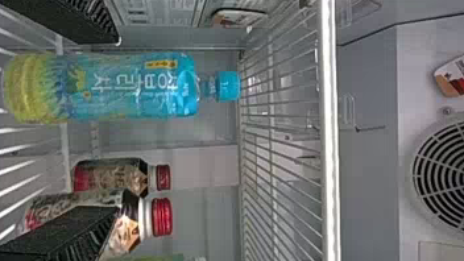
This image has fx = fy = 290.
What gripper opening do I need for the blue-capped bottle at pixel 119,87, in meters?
Looks like 0.059 m.
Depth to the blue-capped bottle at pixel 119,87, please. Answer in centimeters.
24.8 cm, roughly.
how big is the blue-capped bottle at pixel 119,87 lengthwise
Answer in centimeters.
Looks like 20.1 cm.
